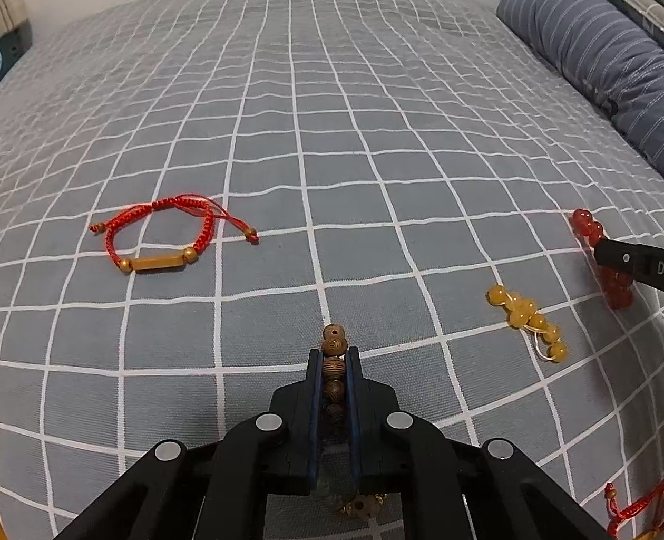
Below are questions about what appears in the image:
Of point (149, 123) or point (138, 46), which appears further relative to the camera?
point (138, 46)

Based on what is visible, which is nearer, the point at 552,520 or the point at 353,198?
the point at 552,520

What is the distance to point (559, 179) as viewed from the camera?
0.784 feet

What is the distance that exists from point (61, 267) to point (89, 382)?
8.3 centimetres

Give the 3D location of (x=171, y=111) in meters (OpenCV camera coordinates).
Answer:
(-0.155, -0.155, 0.259)

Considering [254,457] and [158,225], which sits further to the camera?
[158,225]

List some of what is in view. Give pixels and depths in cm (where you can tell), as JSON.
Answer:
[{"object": "striped blue pillow", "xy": [623, 75]}, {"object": "yellow bead bracelet", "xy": [529, 319]}, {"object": "red beads", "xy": [589, 224], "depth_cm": 18.3}, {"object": "brown wooden bead bracelet", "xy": [334, 337]}, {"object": "red cord bracelet", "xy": [159, 238]}, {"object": "grey checked bedspread", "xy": [334, 147], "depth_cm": 22.7}]

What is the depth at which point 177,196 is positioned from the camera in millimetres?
179

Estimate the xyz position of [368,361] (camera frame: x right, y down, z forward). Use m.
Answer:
(0.015, 0.038, 0.132)

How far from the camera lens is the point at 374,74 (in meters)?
0.339

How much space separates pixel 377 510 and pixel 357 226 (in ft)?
0.457

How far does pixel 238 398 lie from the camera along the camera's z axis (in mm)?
119

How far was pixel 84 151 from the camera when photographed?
8.76 inches

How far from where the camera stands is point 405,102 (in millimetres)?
295

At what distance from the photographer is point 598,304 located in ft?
0.522

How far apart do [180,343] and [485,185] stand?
0.220 meters

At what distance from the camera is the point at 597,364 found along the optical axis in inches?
5.28

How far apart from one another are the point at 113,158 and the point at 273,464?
262 mm
